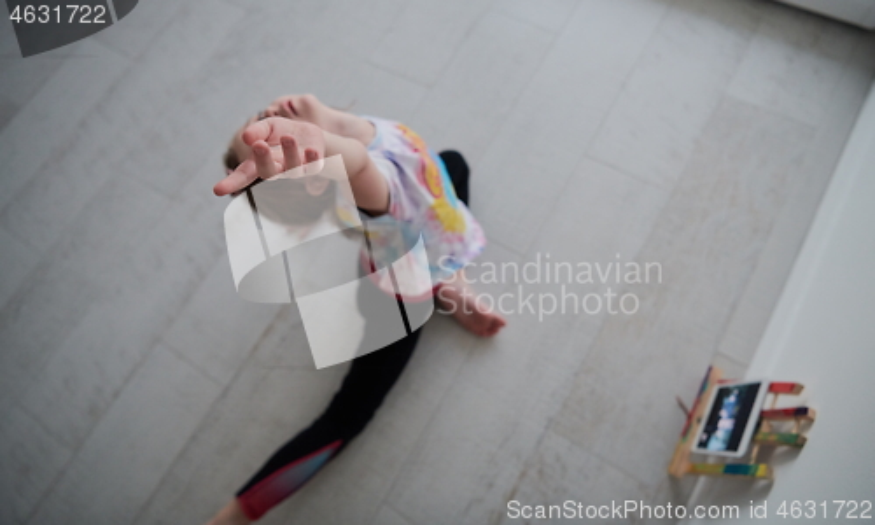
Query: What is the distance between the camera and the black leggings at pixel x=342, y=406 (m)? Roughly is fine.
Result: roughly 1.24m
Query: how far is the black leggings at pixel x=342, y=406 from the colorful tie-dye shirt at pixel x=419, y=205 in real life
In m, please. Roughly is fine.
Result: roughly 0.44m
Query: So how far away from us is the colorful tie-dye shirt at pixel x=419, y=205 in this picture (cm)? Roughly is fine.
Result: roughly 112cm
